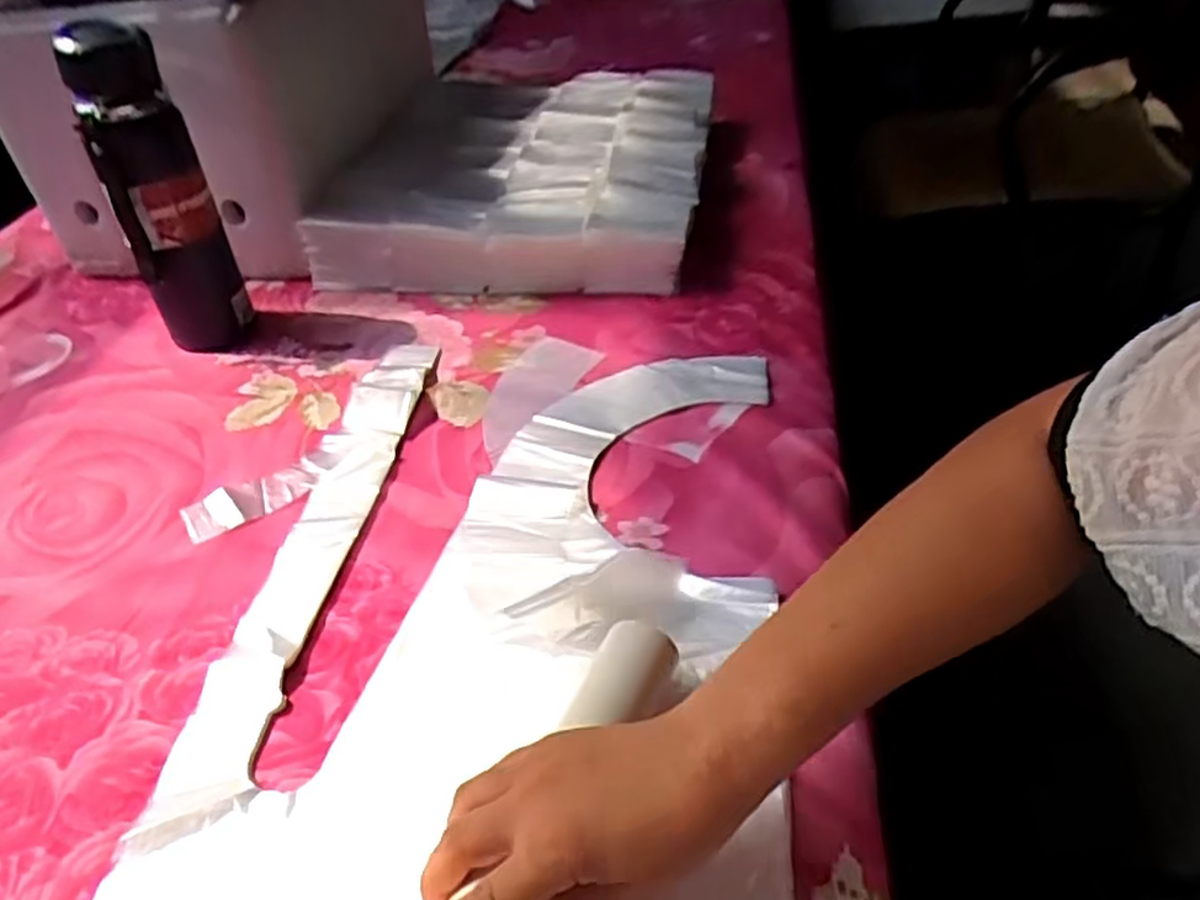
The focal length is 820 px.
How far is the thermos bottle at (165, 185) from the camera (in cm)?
66.2
